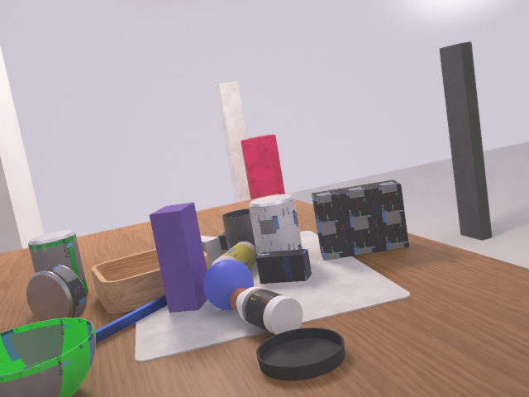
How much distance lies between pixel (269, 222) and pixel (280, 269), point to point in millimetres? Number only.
82
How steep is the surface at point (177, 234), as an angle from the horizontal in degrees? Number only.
90
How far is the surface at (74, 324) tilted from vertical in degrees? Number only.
5
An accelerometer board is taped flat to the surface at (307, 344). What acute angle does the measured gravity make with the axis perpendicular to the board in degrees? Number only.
0
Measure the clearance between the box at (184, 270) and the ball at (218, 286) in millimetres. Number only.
17
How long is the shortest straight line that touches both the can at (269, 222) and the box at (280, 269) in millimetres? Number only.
23
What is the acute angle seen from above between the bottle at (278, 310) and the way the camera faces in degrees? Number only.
32
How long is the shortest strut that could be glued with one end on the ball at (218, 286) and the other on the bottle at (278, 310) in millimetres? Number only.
4
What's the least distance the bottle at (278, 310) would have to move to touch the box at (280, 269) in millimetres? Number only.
111
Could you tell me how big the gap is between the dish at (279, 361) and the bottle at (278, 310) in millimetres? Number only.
10
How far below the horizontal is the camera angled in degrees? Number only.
9
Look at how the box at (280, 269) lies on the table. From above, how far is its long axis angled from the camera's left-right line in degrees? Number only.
17
